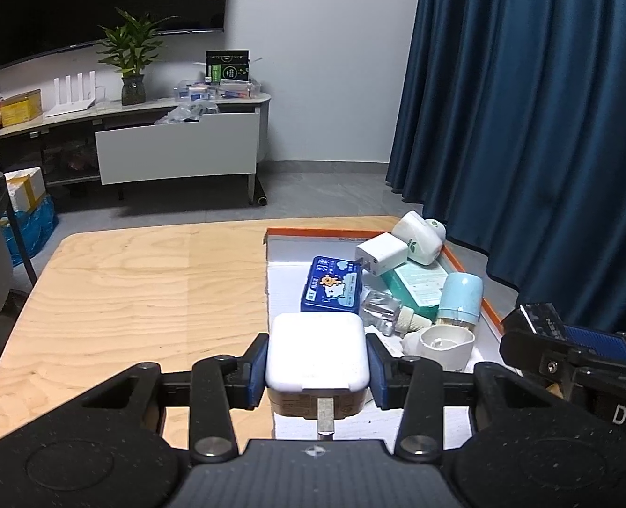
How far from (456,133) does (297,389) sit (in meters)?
1.389

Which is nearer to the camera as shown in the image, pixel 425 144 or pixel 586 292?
pixel 586 292

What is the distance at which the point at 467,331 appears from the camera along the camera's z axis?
0.282 metres

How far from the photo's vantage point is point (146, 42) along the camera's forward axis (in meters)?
1.076

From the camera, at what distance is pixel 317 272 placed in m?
0.375

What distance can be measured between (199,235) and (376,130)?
1502 mm

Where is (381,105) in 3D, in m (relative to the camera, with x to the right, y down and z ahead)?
(0.350, -0.770, 1.674)

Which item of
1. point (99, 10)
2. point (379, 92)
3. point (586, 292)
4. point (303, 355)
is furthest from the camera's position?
point (379, 92)

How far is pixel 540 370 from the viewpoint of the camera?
0.114 metres

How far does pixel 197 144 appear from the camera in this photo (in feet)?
3.678

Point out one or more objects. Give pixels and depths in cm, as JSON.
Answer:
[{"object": "white square charger", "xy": [317, 357], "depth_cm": 12.1}]

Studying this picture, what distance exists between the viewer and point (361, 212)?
4.873ft

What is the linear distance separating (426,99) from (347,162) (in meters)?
0.584

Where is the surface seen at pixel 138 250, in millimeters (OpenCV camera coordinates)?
(-241, -7, 442)

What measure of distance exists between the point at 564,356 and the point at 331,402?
9.0 centimetres

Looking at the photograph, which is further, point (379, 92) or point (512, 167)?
point (379, 92)

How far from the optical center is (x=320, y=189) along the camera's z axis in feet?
5.372

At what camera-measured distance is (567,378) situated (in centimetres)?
9.5
